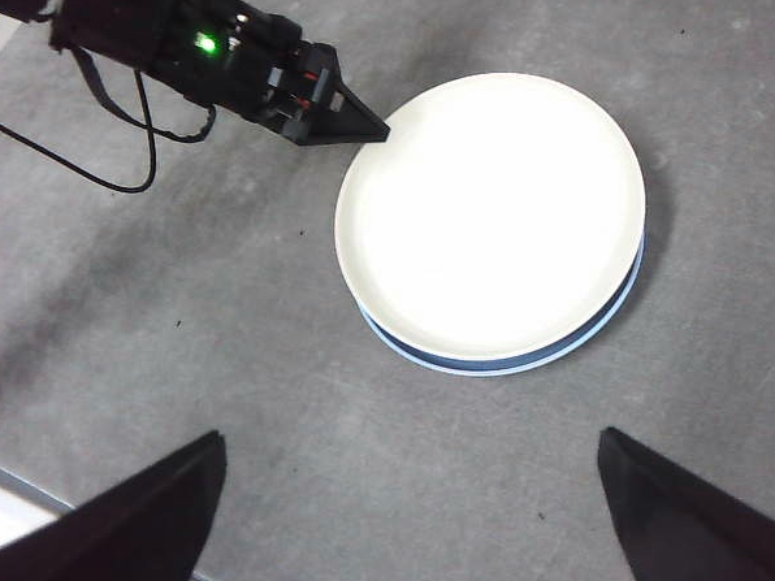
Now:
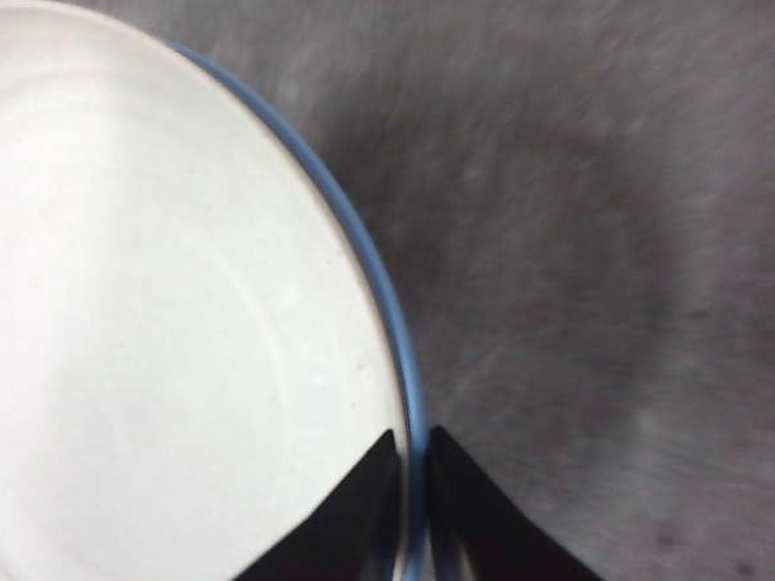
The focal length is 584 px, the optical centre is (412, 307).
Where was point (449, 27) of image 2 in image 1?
[444, 53]
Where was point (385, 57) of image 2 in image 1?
[405, 64]
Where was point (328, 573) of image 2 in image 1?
on the gripper
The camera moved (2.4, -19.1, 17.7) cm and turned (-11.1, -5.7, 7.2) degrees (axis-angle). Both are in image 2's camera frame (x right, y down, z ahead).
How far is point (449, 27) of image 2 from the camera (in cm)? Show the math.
Same point in image 1: (444, 53)
Lens distortion: small
Without the rotation = (444, 53) rotated by (11.1, 5.7, -7.2) degrees = (466, -105)
Disparity in y = -105 - 27 = -132 px
Pixels from centre = -105 - 307 = -412 px
Depth = (focal length · move down - pixels from centre · move ahead) / disparity = (584 · (-19.1) - (-412) · 17.7) / (-132) = (-11154.4 - (-7292.4)) / (-132) = -3862 / (-132) = 29.3 cm
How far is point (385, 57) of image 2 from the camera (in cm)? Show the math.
Same point in image 1: (405, 64)
Lens distortion: small
Without the rotation = (405, 64) rotated by (11.1, 5.7, -7.2) degrees = (424, -83)
Disparity in y = -83 - 57 = -140 px
Pixels from centre = -83 - 307 = -390 px
Depth = (focal length · move down - pixels from centre · move ahead) / disparity = (584 · (-19.1) - (-390) · 17.7) / (-140) = (-11154.4 - (-6903)) / (-140) = -4251.4 / (-140) = 30.4 cm
